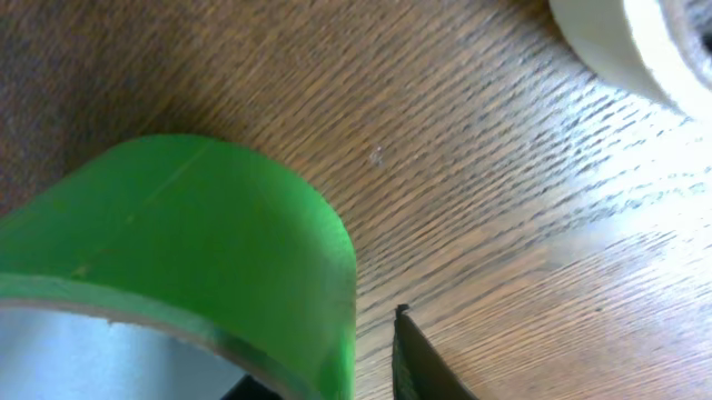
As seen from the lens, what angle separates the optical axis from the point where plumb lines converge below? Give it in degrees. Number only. 32
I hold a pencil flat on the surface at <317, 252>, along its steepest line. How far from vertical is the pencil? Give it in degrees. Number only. 4
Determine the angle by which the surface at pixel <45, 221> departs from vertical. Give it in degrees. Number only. 4
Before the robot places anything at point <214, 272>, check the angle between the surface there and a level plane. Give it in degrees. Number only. 82
